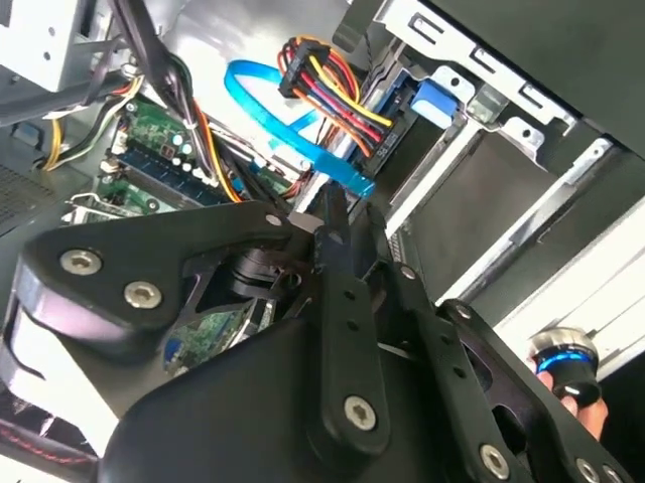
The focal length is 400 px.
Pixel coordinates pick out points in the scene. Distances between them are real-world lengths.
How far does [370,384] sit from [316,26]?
281mm

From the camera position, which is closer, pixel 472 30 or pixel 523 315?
pixel 472 30

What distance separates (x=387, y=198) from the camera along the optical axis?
18.2 cm

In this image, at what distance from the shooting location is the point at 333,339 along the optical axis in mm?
74

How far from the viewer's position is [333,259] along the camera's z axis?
0.107m

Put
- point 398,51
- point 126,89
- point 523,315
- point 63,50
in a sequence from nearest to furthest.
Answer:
point 63,50 < point 398,51 < point 126,89 < point 523,315

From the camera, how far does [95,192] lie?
345mm

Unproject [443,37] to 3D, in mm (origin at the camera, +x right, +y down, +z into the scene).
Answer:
(42, -68, 134)

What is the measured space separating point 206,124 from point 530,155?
0.193 m

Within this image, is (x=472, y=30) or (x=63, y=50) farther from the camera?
(x=63, y=50)

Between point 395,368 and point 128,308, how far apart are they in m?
0.055

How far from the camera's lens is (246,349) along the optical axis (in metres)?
0.073

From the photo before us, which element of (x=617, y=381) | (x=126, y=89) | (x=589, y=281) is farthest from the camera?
(x=617, y=381)

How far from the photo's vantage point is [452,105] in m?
0.154

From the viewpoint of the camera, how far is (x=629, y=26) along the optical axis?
124mm

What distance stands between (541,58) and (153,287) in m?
0.137

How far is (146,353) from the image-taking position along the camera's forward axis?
0.067 meters

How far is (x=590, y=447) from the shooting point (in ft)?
0.274

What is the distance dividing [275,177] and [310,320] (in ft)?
0.844

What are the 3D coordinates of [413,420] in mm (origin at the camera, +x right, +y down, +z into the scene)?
(18, 34, 75)

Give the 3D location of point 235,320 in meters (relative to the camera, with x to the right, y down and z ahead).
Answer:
(-0.078, 0.074, 0.368)

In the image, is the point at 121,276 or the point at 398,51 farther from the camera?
the point at 398,51

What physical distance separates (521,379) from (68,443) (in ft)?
1.131
